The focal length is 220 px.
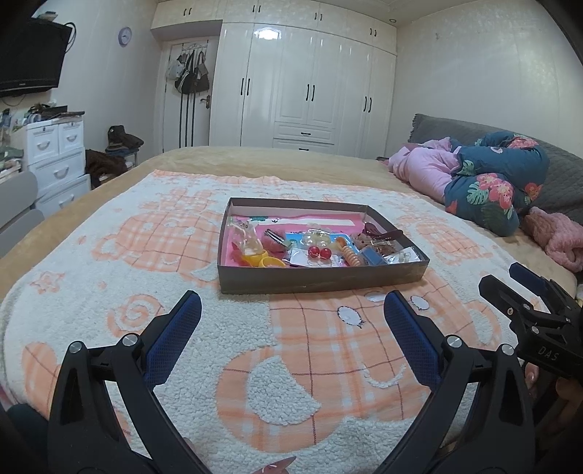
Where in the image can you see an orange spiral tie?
(351, 255)

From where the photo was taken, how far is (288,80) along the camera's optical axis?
7.519 ft

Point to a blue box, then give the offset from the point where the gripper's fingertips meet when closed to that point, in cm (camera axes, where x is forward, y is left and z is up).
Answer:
(374, 257), offset (15.9, -11.2, 0.0)

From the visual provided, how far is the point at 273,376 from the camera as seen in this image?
0.511 feet

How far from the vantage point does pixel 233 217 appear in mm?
430

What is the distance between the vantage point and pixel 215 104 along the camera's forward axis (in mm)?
2291

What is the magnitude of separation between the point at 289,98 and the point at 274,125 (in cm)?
39.8

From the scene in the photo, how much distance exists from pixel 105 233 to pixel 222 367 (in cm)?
33.3

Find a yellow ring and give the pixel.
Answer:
(270, 261)

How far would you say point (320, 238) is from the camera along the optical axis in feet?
1.133

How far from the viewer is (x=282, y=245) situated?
1.047 ft

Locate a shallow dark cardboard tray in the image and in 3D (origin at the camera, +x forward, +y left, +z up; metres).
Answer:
(321, 281), at (0.262, -0.036, -0.058)

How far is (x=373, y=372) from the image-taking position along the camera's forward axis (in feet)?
0.533

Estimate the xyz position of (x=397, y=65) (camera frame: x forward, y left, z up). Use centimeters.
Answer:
(224.1, -149.0, 234.2)

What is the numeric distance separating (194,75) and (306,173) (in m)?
2.819

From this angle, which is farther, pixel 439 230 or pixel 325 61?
pixel 325 61

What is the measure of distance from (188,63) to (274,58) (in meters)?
1.308

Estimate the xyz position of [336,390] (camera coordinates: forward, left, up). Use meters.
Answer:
(0.147, -0.037, -0.129)

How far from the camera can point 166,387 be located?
0.125m

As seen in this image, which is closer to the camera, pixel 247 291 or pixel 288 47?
pixel 247 291

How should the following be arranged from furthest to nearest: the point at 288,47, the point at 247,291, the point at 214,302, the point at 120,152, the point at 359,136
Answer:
the point at 359,136 → the point at 288,47 → the point at 120,152 → the point at 247,291 → the point at 214,302
